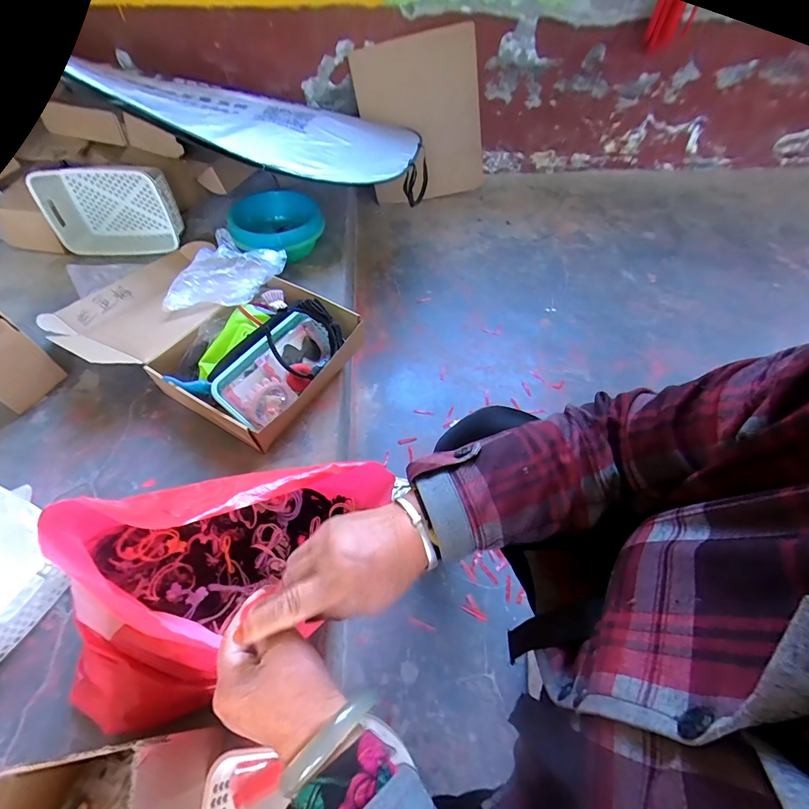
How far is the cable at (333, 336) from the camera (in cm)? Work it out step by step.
Endpoints: (272, 318), (314, 377)
True size ≈ 13.9 cm
Size in pixels = sqrt((314 - 272)^2 + (377 - 318)^2) = 72 px
Focal length ≈ 400 px
Depth = focal length * true size / size in pixels = 400 * 13.9 / 72 = 77.2 cm
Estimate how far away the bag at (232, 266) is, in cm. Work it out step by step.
Endpoints: (163, 308), (286, 252)
True size ≈ 29.1 cm
Size in pixels = sqrt((286 - 163)^2 + (308 - 252)^2) = 135 px
Depth = focal length * true size / size in pixels = 400 * 29.1 / 135 = 86.2 cm
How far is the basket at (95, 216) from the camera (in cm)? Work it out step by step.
Endpoints: (41, 211), (179, 211)
True size ≈ 37.3 cm
Size in pixels = 179 - 41 = 138 px
Depth = focal length * true size / size in pixels = 400 * 37.3 / 138 = 108.1 cm
